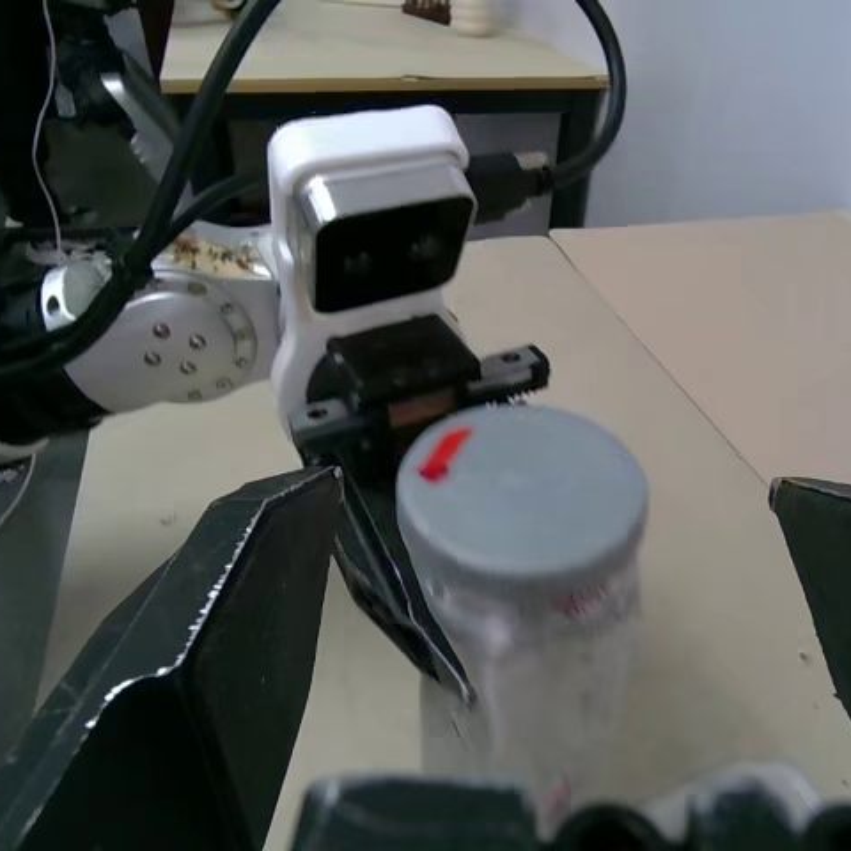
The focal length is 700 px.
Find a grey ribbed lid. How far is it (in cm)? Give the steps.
Position in the image: (536, 509)
Endpoints: (398, 500), (646, 500)
Apparent span = 646 - 398 = 248 px
Actual span ≈ 4.6 cm
Depth = focal length × actual span / apparent span = 700 × 4.6 / 248 = 13.0 cm
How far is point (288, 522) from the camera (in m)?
0.08
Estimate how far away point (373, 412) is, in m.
0.18
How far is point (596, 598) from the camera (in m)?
0.12
